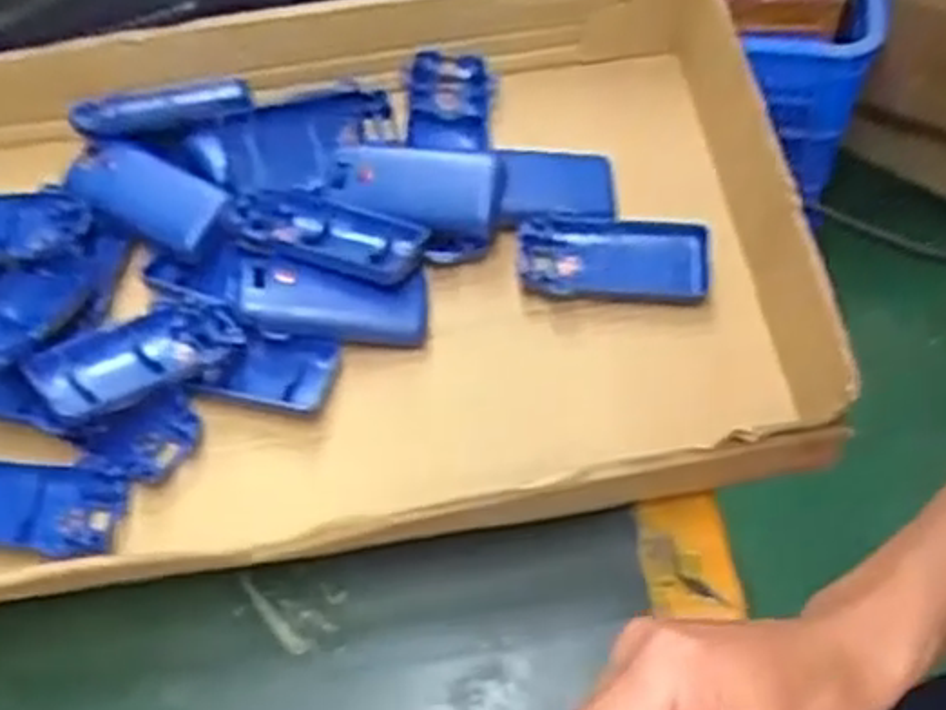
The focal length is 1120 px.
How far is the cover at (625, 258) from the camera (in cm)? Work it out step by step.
Edge pixels: (518, 257), (710, 264)
True size ≈ 9.5 cm
Apparent size = √((710 - 518)² + (264 - 257)²) = 192 px
Distance from the camera = focal length × true size / apparent size = 1120 × 9.5 / 192 = 55.4 cm
